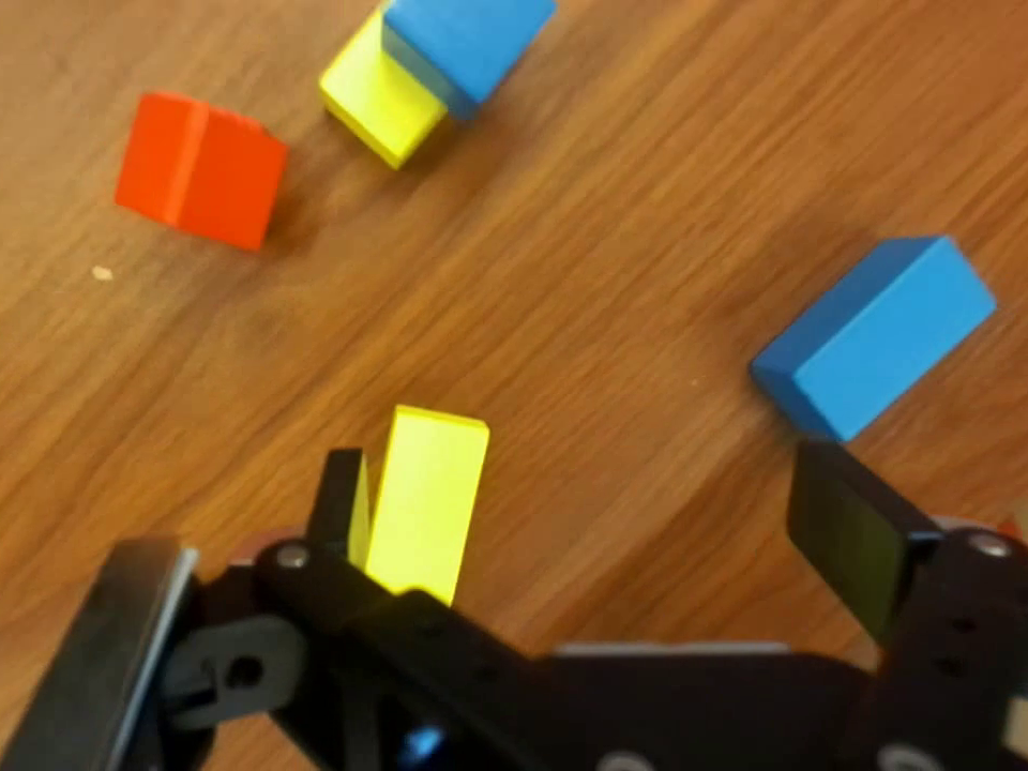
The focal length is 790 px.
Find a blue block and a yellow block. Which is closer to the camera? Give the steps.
Blue block: pixel (907, 303), depth ≈ 22.6 cm
Yellow block: pixel (379, 100), depth ≈ 20.3 cm
Compare the depths: 20.3 < 22.6
Closer to the camera: yellow block
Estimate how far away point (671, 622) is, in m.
0.268
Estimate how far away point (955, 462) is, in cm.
26.8
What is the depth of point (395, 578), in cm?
23.4
